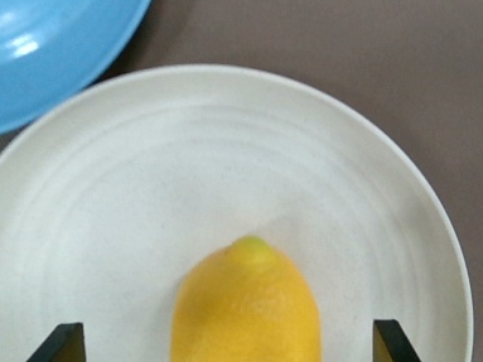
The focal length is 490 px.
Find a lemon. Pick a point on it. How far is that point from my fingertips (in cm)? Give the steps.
Where the fingertips would meet: pixel (229, 329), depth ≈ 16.4 cm
Lemon: pixel (245, 346), depth ≈ 18.8 cm
Forward = object depth - fingertip depth = 18.8 - 16.4 = 2.4 cm
Right of the fingertips ≈ 0.4 cm
Down from the fingertips ≈ 1.5 cm
Straight-line distance = sqrt(forward^2 + right^2 + down^2) = sqrt(2.4^2 + 0.4^2 + 1.5^2) = 2.9 cm
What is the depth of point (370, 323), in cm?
22.1
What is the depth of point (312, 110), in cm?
20.4
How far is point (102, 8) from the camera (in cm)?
21.0
